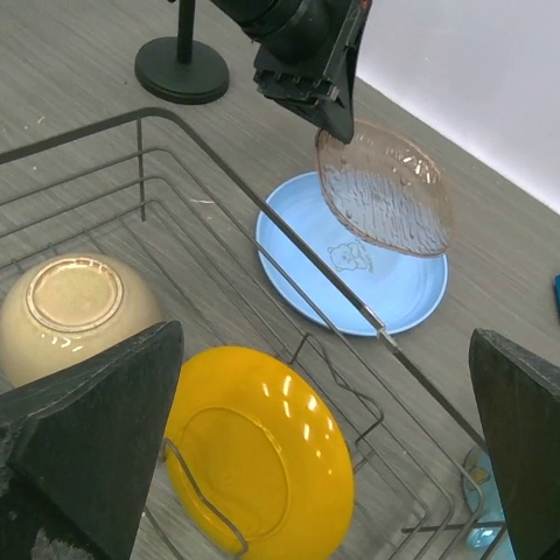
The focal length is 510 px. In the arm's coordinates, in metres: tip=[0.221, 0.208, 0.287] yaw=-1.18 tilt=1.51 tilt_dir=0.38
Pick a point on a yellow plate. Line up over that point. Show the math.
Yellow plate: pixel (251, 431)
Where the gripper would land: (246, 492)
Error right in the picture: about -0.003 m
Error up in the picture: about 0.027 m
Picture right, in the arm's axes = (cos(yaw), sin(yaw)) = (cos(-1.18), sin(-1.18)) = (0.381, -0.925)
Picture up, in the arm's axes = (-sin(yaw), cos(yaw)) = (0.925, 0.381)
Move = error right * picture right + error up * picture up = -0.003 * (0.381, -0.925) + 0.027 * (0.925, 0.381) = (0.024, 0.013) m
New position = tip + move = (0.221, 0.208) + (0.024, 0.013) = (0.245, 0.221) m
Length of the move = sqrt(0.024^2 + 0.013^2) = 0.027 m
Lined up to begin with (within 0.02 m)? 0.027 >= 0.02, so no
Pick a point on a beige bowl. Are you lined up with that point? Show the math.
Beige bowl: pixel (79, 303)
Where the gripper would land: (246, 492)
Error right in the picture: about -0.122 m
Error up in the picture: about 0.108 m
Picture right, in the arm's axes = (cos(yaw), sin(yaw)) = (cos(-1.18), sin(-1.18)) = (0.381, -0.925)
Picture up, in the arm's axes = (-sin(yaw), cos(yaw)) = (0.925, 0.381)
Move = error right * picture right + error up * picture up = -0.122 * (0.381, -0.925) + 0.108 * (0.925, 0.381) = (0.053, 0.154) m
New position = tip + move = (0.221, 0.208) + (0.053, 0.154) = (0.274, 0.362) m
Length of the move = sqrt(0.053^2 + 0.154^2) = 0.163 m
Lined up (within 0.02 m)? 0.163 >= 0.02, so no
